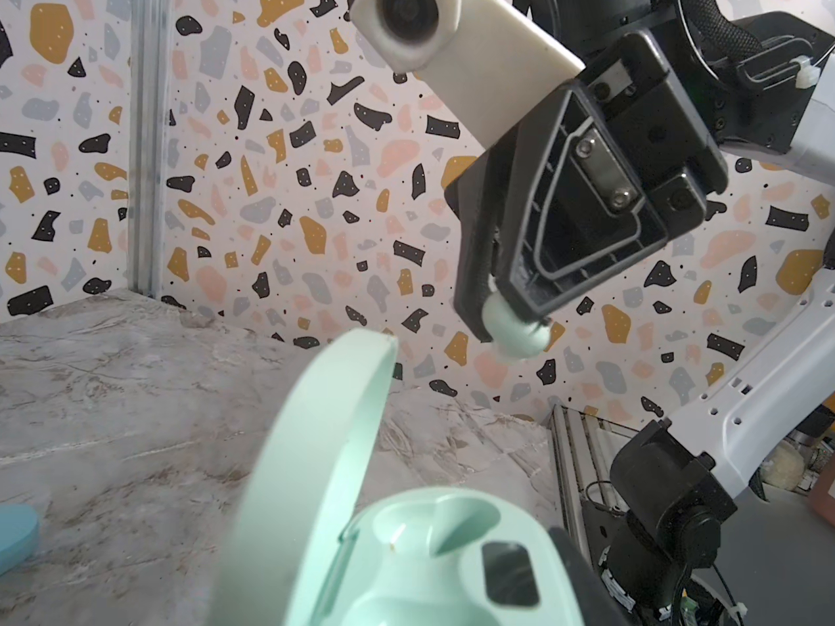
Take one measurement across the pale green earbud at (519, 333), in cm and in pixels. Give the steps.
Physical span ≈ 2.1 cm
Opposite edges: (482, 310), (545, 349)
Span in the image = √((545 - 482)² + (349 - 310)²) = 74 px
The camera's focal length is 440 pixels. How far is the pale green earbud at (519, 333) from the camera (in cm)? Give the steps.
Depth = focal length · physical span / span in the image = 440 · 2.1 / 74 = 12.5 cm
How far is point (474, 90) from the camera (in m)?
0.169
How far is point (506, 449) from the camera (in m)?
0.588
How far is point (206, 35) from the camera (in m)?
0.656
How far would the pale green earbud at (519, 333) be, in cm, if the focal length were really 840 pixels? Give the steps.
Depth = focal length · physical span / span in the image = 840 · 2.1 / 74 = 23.8 cm
